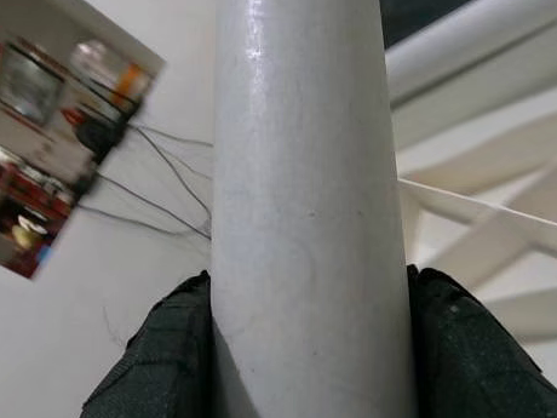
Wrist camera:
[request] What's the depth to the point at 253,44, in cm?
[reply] The camera is 9.3 cm from the point at 253,44.
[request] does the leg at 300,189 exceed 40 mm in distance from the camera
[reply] Yes.
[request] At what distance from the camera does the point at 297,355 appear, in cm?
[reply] 7.4 cm or so.
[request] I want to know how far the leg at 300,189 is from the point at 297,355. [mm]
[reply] That's roughly 27 mm.
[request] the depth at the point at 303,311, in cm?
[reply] That's 7.6 cm.
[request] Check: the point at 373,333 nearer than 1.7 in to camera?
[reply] No.
